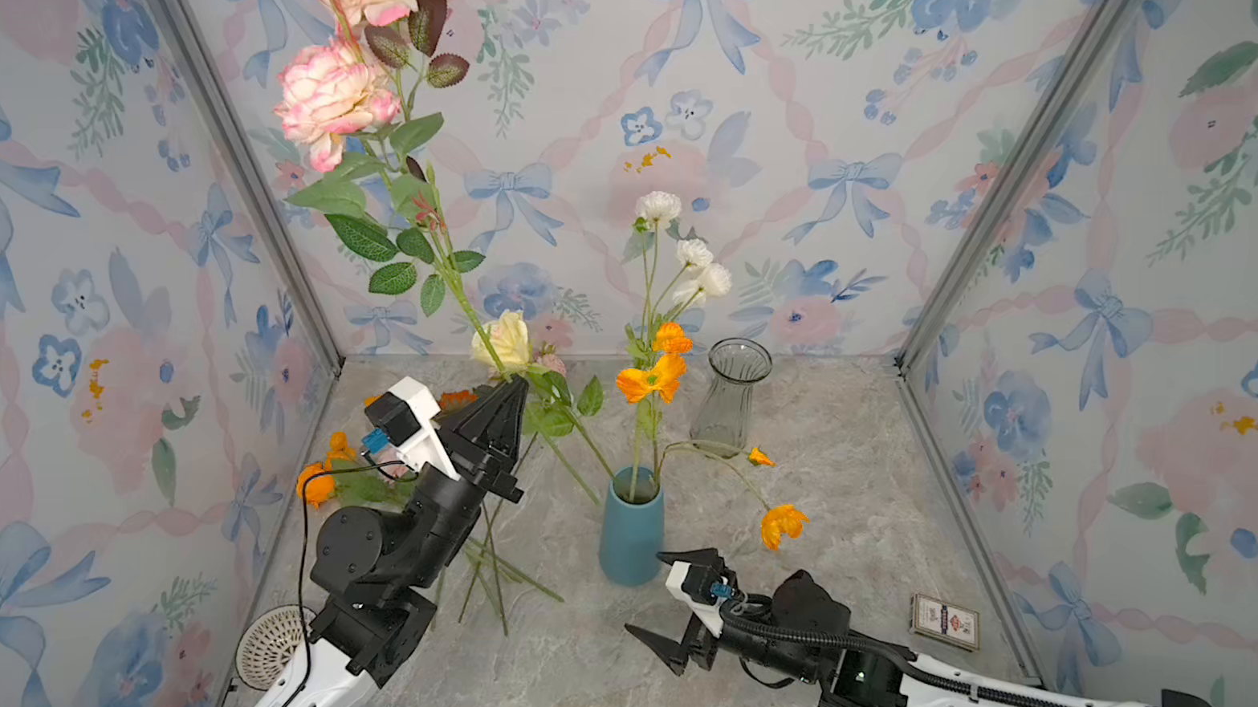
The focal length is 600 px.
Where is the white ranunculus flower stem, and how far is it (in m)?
(694, 274), 0.769 m
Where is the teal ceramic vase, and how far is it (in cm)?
(632, 537), 90.1 cm
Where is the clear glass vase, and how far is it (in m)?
(720, 424), 1.114 m
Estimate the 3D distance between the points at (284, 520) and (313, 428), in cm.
20.7
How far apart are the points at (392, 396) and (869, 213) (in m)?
0.903
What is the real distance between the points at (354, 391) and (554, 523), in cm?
49.8
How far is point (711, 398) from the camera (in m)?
1.072
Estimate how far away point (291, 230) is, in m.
1.036
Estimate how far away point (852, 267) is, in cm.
111.2
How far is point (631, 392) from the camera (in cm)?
64.8
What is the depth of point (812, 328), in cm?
121.2
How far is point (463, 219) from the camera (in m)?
1.030
